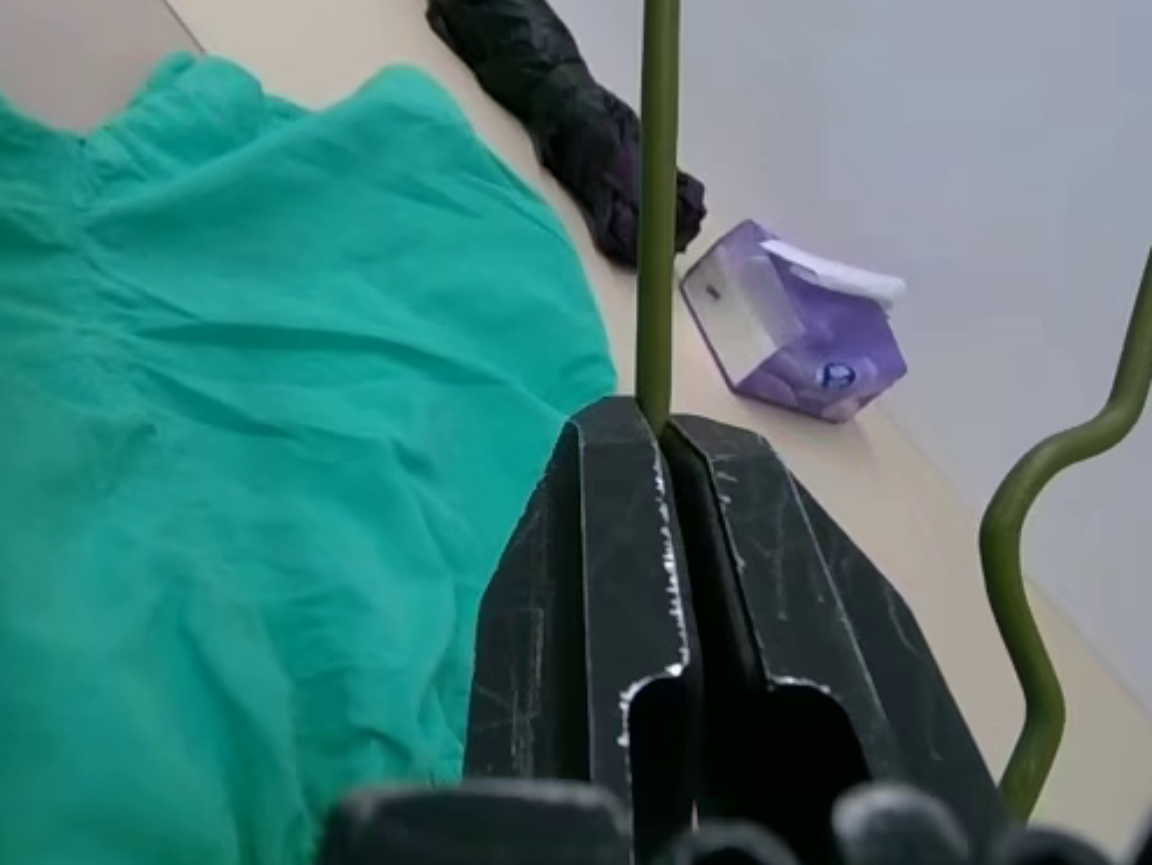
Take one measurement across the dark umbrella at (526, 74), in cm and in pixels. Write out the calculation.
Real span ≈ 6.0 cm
Opposite edges: (495, 98), (573, 39)
Apparent span = √((573 − 495)² + (98 − 39)²) = 98 px
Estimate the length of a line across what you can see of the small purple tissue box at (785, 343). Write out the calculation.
Real span ≈ 8.4 cm
Opposite edges: (764, 398), (820, 260)
Apparent span = √((820 − 764)² + (398 − 260)²) = 149 px
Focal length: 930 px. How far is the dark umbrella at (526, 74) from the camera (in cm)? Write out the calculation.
Distance from the camera = focal length × real span ÷ apparent span = 930 × 6.0 ÷ 98 = 56.9 cm
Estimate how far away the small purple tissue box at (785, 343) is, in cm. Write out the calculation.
Distance from the camera = focal length × real span ÷ apparent span = 930 × 8.4 ÷ 149 = 52.4 cm
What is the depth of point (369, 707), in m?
0.220
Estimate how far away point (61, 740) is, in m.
0.175
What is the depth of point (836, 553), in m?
0.070
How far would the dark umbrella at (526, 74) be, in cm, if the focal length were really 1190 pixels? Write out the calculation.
Distance from the camera = focal length × real span ÷ apparent span = 1190 × 6.0 ÷ 98 = 72.9 cm
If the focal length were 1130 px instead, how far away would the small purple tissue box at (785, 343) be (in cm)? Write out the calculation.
Distance from the camera = focal length × real span ÷ apparent span = 1130 × 8.4 ÷ 149 = 63.7 cm
